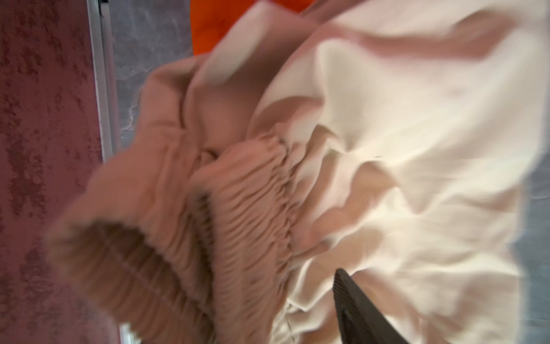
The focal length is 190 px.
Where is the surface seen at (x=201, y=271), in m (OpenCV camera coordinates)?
(-0.029, 0.038, 0.077)

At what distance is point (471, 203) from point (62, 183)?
0.35 m

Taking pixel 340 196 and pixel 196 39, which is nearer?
pixel 340 196

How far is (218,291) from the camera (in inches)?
2.92

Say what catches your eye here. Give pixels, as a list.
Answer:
- gathered waistband (253,208)

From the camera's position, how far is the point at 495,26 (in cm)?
8.5

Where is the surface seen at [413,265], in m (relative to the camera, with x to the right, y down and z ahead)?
(0.101, 0.064, 0.139)

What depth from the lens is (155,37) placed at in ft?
0.59

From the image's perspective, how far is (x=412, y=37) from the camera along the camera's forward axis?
0.09 meters

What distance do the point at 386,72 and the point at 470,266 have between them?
14.2 centimetres

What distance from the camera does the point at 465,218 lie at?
0.13 meters

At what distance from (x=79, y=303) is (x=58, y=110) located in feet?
0.63

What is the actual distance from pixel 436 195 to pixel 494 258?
0.06m

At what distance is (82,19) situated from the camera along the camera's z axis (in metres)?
0.22

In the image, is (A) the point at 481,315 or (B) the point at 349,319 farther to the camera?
(A) the point at 481,315

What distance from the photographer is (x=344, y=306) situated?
0.266 ft

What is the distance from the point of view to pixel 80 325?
0.21 m

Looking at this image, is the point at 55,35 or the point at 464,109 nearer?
the point at 464,109
